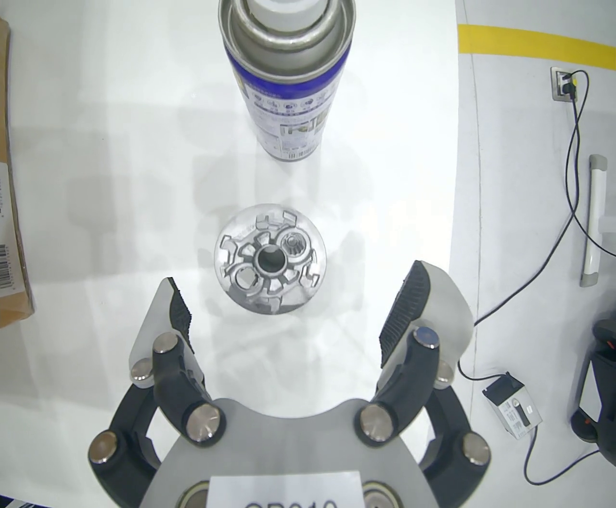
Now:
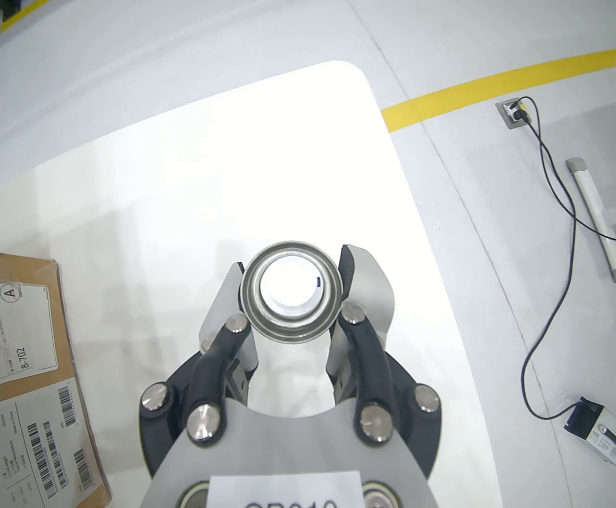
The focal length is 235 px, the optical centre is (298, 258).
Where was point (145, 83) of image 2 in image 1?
out of view
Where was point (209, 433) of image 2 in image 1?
on the gripper
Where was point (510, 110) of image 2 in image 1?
[561, 80]
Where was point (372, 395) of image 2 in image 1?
on the gripper
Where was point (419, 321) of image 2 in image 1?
[414, 197]
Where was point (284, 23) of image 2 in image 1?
out of view
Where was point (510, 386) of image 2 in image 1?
hidden
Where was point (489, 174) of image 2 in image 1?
[514, 139]
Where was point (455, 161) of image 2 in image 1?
[487, 112]
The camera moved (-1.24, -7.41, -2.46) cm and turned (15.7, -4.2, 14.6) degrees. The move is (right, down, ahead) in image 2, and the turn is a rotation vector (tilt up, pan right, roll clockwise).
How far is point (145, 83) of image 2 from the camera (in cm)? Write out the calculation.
Match in image 1: out of view, so can't triangulate
Depth by eye: about 93.3 cm
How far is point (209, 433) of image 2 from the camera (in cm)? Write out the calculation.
Match in image 1: it moves with the camera, so can't triangulate
Depth by eye: about 5.6 cm
